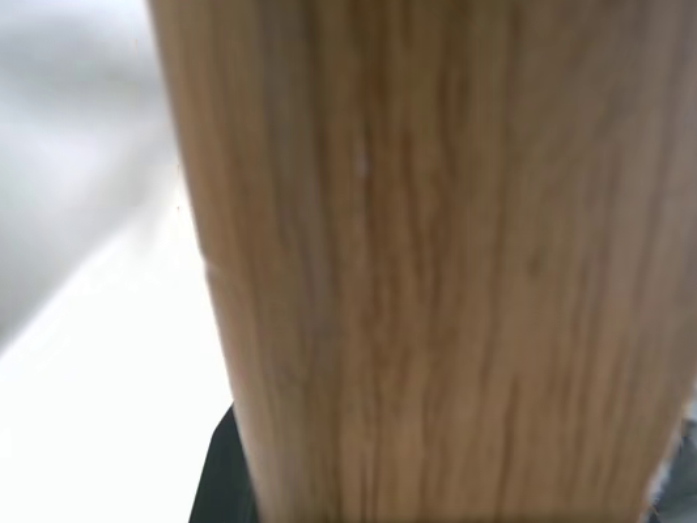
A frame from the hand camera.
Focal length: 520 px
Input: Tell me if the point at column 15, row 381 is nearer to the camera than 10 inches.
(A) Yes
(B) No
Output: A
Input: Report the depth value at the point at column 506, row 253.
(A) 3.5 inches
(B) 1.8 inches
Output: B
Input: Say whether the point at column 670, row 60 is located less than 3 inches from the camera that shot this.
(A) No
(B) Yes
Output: B
